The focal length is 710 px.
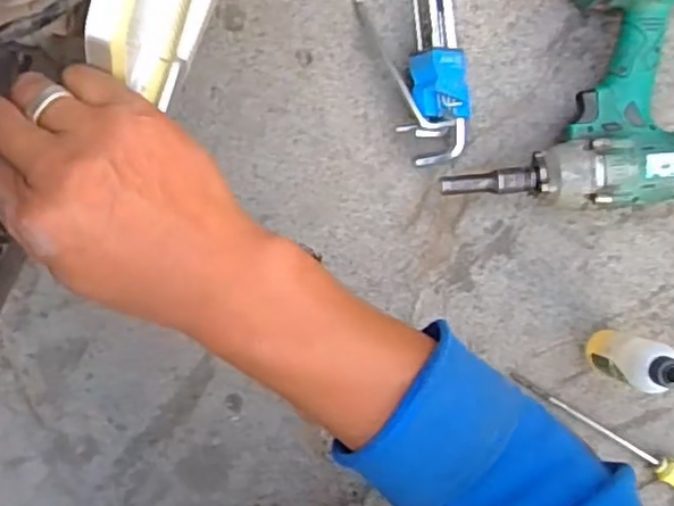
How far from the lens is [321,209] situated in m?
0.634

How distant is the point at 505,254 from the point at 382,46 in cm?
21.1

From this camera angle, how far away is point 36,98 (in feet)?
1.021

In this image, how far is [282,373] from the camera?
0.321 metres

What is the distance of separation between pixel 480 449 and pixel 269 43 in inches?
16.99

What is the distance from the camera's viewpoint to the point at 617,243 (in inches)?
25.16

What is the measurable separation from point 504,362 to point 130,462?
1.135 ft

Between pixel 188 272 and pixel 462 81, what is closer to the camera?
pixel 188 272

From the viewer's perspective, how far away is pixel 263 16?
62.5 cm

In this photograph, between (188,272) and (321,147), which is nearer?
(188,272)

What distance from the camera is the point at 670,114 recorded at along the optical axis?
24.84 inches

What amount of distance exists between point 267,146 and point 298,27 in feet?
0.337

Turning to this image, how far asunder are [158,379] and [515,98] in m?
0.399

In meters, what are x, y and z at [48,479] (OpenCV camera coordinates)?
(-0.259, 0.204, 0.626)

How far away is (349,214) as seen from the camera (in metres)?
0.636

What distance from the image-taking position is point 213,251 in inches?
12.72

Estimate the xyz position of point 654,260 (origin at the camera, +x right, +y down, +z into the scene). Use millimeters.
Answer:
(284, 8, 637)

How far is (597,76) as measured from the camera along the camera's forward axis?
24.63 inches

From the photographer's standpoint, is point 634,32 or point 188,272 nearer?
point 188,272

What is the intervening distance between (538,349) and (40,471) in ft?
1.506

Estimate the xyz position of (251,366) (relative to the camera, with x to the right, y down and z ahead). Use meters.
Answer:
(-0.039, 0.053, 0.324)
